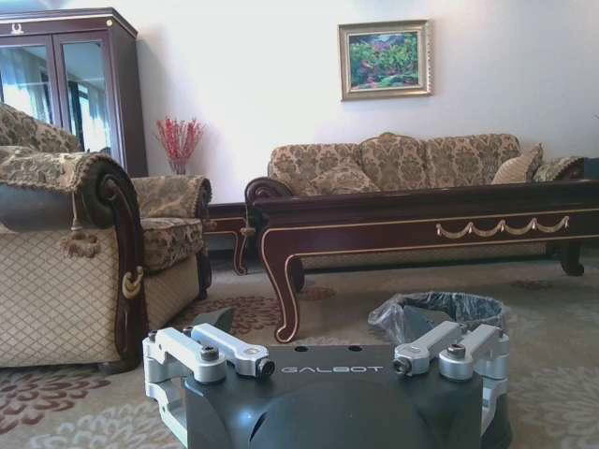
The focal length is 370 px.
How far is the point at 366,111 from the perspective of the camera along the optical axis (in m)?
3.27

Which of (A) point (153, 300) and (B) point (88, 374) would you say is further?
(A) point (153, 300)

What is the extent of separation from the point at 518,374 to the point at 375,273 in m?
1.40

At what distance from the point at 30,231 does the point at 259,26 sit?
285.9 cm

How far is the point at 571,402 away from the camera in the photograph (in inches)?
32.94

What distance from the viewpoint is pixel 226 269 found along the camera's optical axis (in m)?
2.83

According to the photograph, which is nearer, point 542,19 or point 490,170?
point 490,170

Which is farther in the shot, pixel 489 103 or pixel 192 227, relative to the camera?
pixel 489 103

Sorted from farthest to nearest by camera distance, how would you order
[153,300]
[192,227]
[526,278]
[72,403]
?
1. [526,278]
2. [192,227]
3. [153,300]
4. [72,403]

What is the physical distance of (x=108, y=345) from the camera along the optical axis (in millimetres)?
1084

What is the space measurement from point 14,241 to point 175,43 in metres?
2.77

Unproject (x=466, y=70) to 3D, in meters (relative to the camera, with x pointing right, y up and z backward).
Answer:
(1.454, 1.402, -3.223)

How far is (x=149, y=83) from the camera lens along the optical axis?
10.722ft

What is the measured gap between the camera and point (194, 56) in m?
3.24

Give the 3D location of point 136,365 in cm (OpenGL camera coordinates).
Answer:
(-51.9, -42.6, -115.4)

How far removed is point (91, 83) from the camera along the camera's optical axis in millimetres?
2929

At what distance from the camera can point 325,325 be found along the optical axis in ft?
4.82

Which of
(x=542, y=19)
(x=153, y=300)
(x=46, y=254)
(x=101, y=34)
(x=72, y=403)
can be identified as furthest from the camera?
(x=542, y=19)

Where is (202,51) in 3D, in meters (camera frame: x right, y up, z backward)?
(-0.869, 1.572, -3.239)

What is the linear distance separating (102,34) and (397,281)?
9.355 feet

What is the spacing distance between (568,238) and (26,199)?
1660mm

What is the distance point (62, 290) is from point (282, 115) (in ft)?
8.40

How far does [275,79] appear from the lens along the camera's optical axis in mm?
3253
